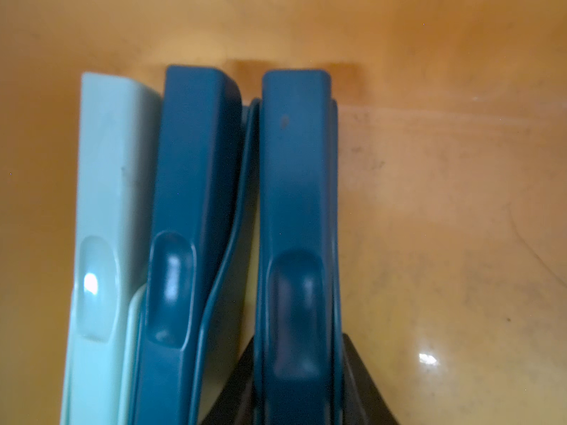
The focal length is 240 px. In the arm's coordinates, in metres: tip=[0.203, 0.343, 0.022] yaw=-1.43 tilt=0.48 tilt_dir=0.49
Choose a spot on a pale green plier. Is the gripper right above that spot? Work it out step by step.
Pale green plier: at (109, 221)
Where the gripper would land: (316, 350)
Offset right in the picture ≈ -0.067 m
Offset up in the picture ≈ 0.048 m
Picture right, in the arm's axes = (cos(yaw), sin(yaw)) = (cos(-1.43), sin(-1.43)) = (0.140, -0.990)
Picture up, in the arm's axes = (-sin(yaw), cos(yaw)) = (0.990, 0.140)
Move = offset right × picture right + offset up × picture up = -0.067 × (0.140, -0.990) + 0.048 × (0.990, 0.140) = (0.038, 0.073) m
Target = tip + move = (0.203, 0.343) + (0.038, 0.073) = (0.241, 0.416) m
Distance to move = √(0.038² + 0.073²) = 0.082 m
Lined up (within 0.02 m)? 0.082 ≥ 0.02, so no
